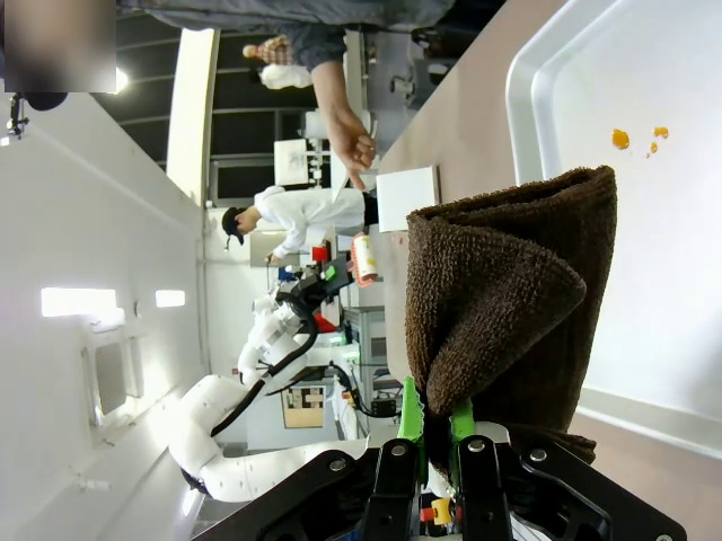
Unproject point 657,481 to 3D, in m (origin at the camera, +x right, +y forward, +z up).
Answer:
(0.233, 0.229, -0.153)

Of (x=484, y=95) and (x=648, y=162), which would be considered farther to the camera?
(x=484, y=95)

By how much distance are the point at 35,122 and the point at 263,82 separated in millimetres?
3441

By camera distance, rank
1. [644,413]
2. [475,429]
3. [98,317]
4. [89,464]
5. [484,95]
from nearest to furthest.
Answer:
[475,429]
[644,413]
[484,95]
[89,464]
[98,317]

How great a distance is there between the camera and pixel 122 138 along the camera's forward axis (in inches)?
114.67

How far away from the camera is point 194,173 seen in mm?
4920

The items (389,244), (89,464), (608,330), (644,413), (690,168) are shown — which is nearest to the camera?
(690,168)

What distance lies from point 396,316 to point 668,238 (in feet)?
2.623

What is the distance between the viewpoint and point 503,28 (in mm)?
415

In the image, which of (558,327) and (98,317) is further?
(98,317)

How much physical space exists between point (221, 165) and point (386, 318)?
4.737 meters

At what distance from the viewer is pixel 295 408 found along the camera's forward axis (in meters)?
3.208

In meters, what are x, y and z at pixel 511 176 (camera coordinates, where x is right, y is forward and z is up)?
(0.184, 0.451, 0.126)

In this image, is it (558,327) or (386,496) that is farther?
(558,327)

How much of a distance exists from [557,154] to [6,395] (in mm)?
2235

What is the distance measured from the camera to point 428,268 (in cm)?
11.3

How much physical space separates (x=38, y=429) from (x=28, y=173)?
1377 mm

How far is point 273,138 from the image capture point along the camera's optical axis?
17.064 ft

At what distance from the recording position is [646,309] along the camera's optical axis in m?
0.258

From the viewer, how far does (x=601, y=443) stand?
0.994ft

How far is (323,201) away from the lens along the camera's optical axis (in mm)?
2404

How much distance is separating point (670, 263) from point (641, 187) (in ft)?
0.208

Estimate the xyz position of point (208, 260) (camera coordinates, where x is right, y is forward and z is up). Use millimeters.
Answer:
(-1907, 5125, 288)
